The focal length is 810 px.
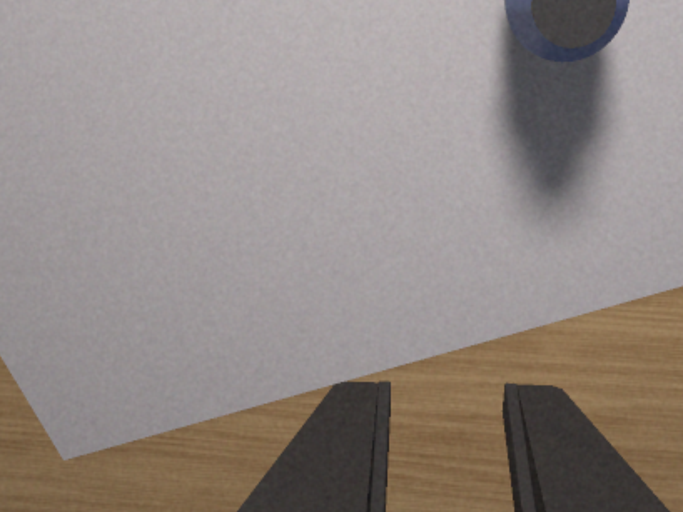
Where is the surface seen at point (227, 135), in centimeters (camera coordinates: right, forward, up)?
(-6.0, 44.1, 6.5)

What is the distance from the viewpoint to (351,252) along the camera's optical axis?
0.453m

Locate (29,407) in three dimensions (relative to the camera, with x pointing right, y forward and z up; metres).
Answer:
(-0.198, 0.534, -0.097)

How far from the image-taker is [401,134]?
42.3 centimetres

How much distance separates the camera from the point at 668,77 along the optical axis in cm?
38.8

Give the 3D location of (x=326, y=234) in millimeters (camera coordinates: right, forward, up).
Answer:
(-8, 452, 12)

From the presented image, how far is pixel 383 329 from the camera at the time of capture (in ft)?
1.535

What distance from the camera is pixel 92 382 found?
51.7cm

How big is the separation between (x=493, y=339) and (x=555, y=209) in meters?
0.085

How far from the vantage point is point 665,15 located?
37.8 centimetres

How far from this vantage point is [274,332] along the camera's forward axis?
0.481 m

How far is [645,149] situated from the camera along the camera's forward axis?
1.322 feet

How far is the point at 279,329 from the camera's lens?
0.480 meters
